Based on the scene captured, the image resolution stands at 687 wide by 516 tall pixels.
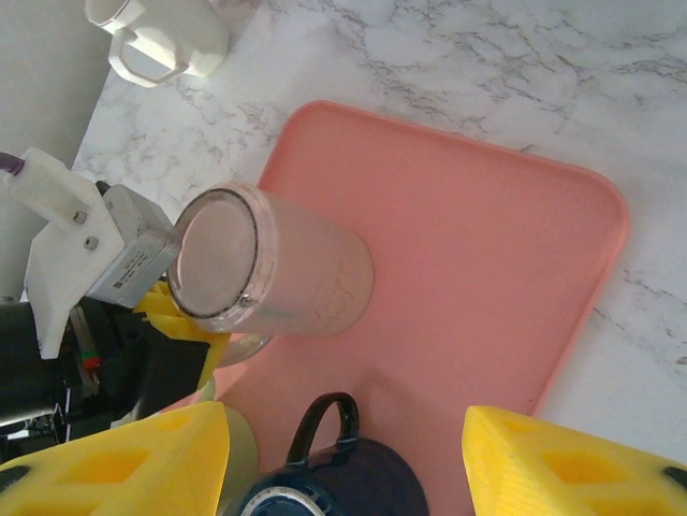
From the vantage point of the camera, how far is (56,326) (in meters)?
0.180

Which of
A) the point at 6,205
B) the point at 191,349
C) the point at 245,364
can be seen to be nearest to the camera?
the point at 191,349

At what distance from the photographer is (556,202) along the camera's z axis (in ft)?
0.824

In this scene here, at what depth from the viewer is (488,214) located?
0.271 metres

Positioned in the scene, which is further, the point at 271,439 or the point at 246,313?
the point at 271,439

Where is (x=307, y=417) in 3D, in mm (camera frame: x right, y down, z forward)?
(-21, 93, 252)

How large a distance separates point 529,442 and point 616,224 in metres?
0.206

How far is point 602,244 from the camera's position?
0.235m

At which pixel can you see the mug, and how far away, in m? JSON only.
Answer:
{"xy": [291, 273], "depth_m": 0.229}

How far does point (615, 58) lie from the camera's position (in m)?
0.251

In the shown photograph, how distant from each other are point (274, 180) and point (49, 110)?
1.366 feet

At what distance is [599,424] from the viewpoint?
0.225 meters

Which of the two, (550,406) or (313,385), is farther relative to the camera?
(313,385)

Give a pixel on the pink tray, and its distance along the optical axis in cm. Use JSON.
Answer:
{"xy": [484, 248], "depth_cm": 26.9}

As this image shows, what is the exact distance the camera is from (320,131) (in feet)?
1.163

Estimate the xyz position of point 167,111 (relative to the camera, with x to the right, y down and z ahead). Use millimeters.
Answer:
(-201, -172, 482)

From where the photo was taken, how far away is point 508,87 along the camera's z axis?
28.2 cm

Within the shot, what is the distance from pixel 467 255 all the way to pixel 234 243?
0.147m

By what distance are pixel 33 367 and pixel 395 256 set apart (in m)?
0.215
